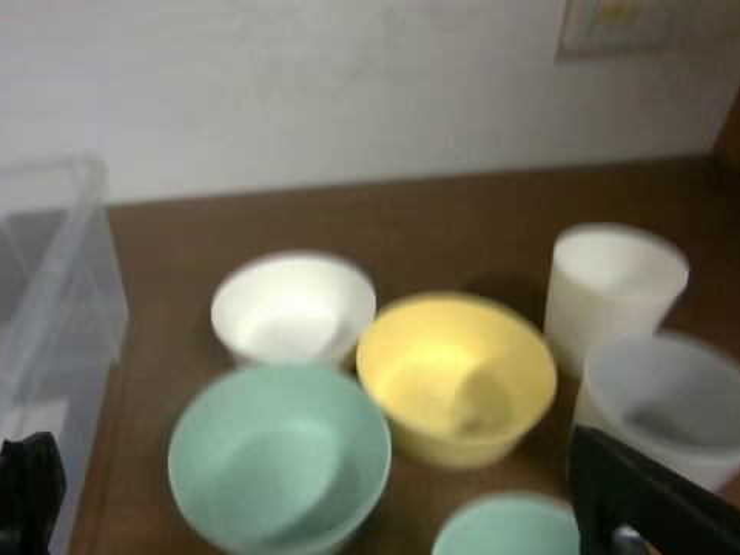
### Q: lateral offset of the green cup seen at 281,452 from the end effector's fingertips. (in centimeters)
1.4 cm left

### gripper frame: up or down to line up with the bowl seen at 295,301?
down

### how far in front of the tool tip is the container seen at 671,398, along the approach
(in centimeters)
~14.7 cm

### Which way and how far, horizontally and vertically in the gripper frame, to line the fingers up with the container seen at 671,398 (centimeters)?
20.0 cm right, then 10.1 cm down

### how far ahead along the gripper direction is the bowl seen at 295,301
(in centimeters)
~30.3 cm

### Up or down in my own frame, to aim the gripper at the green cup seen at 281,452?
down

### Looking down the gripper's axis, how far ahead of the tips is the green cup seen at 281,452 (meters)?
~0.168 m

